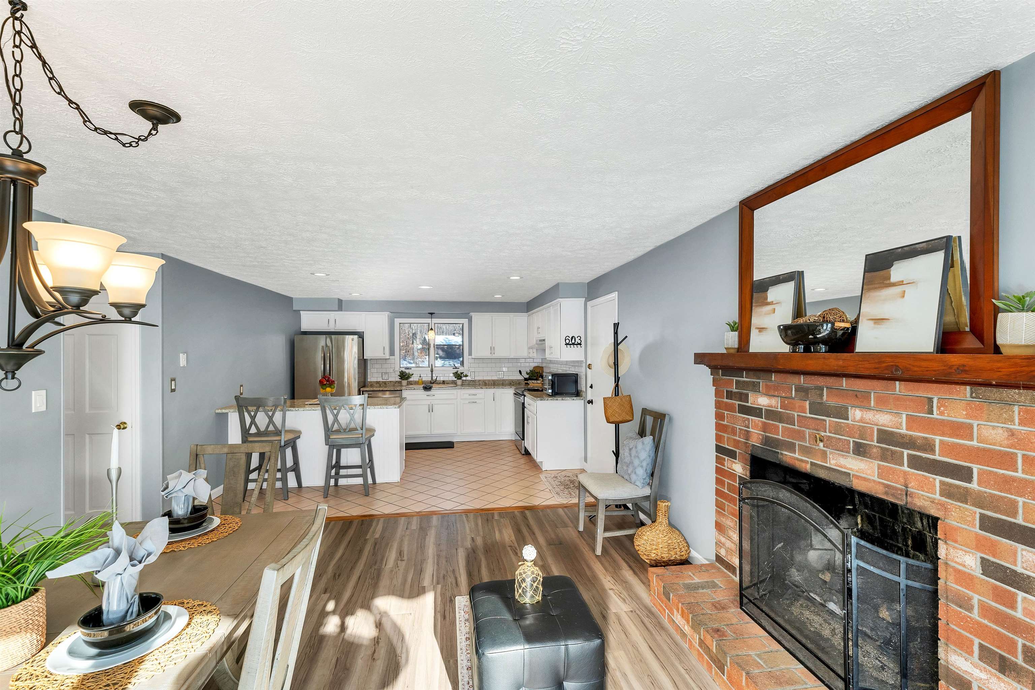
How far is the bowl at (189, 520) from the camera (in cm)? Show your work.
Opposite edges: (161, 516), (208, 506)
Physical size ≈ 20.8 cm
Apparent size = √((208 − 161)² + (516 − 506)²) = 48 px
Focal length ≈ 400 px
Distance = focal length × physical size / apparent size = 400 × 20.8 / 48 = 173.3 cm
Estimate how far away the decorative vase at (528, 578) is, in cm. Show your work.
Opposite edges: (528, 544), (528, 604)
Physical size ≈ 26.7 cm
Apparent size = 604 − 544 = 60 px
Distance = focal length × physical size / apparent size = 400 × 26.7 / 60 = 178.0 cm
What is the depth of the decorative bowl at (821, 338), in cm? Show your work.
Opposite edges: (777, 329), (855, 329)
Physical size ≈ 33.8 cm
Apparent size = 855 − 777 = 78 px
Distance = focal length × physical size / apparent size = 400 × 33.8 / 78 = 173.3 cm
